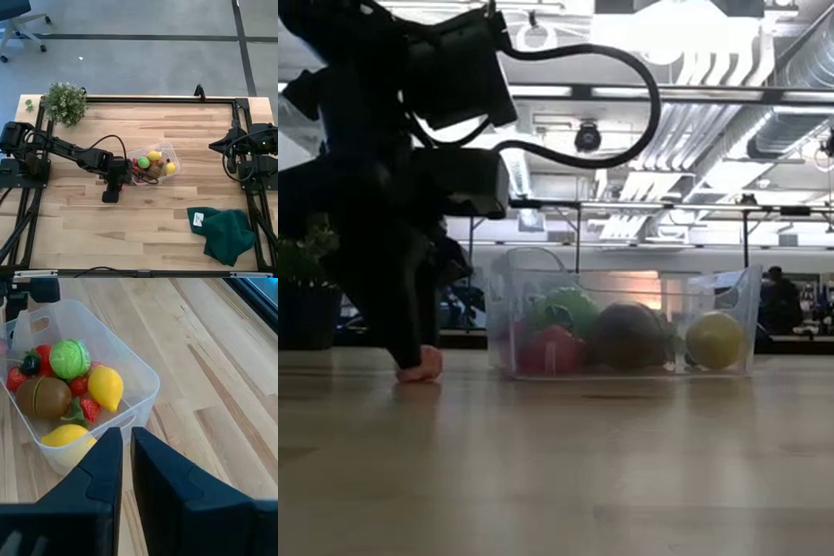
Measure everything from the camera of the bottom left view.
* **the lemon at x=106, y=387 distance from lens:** 33cm.
* **width of the lemon at x=106, y=387 in scene:** 4cm.
